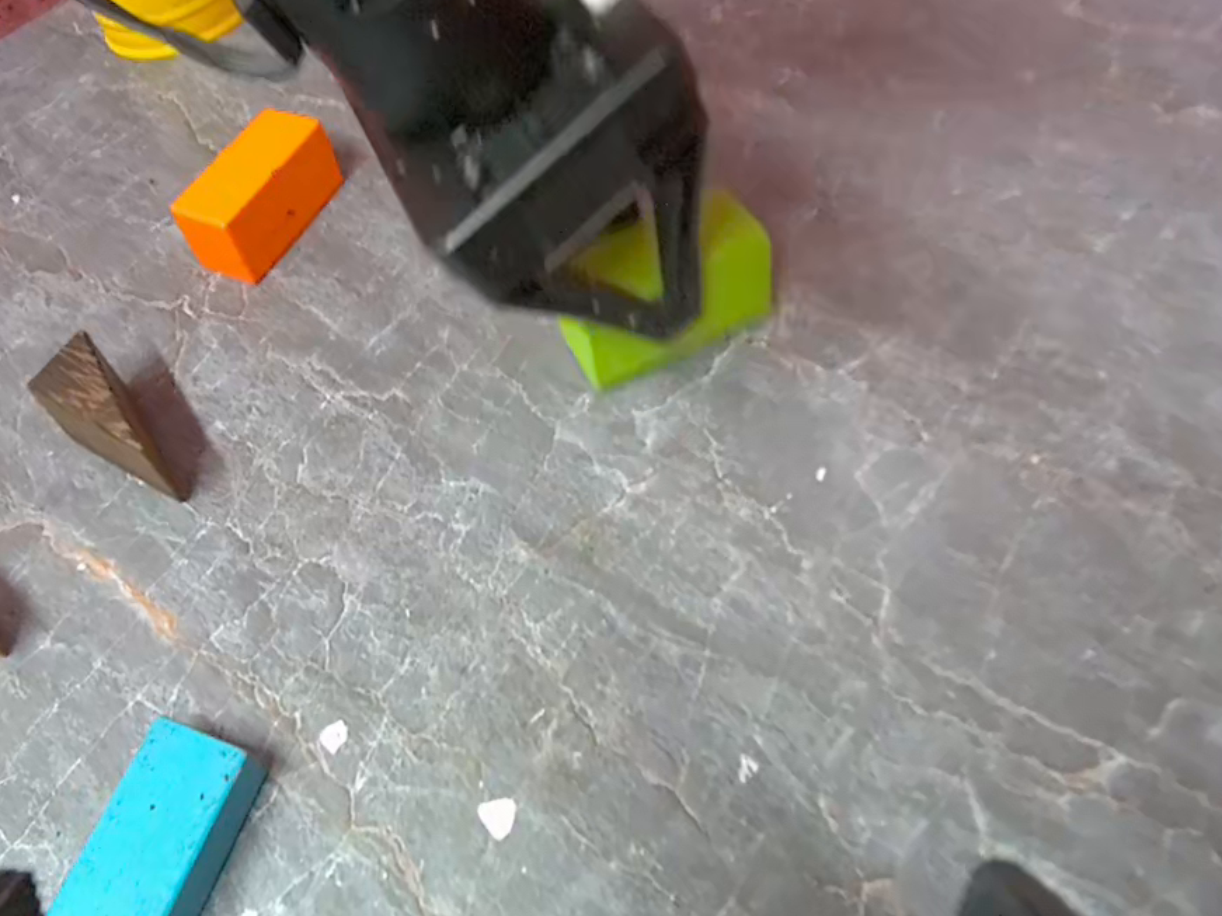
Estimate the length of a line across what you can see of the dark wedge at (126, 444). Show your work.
Actual size: about 6.0 cm
Edges: (53, 356), (169, 497)
Apparent size = sqrt((169 - 53)^2 + (497 - 356)^2) = 183 px
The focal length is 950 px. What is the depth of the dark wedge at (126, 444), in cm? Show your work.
Distance from the camera = focal length * actual size / apparent size = 950 * 6.0 / 183 = 31.1 cm
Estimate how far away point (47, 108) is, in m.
0.480
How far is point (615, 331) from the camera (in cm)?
27.9
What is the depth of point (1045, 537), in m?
0.238
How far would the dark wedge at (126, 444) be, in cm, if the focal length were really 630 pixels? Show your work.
Distance from the camera = focal length * actual size / apparent size = 630 * 6.0 / 183 = 20.7 cm
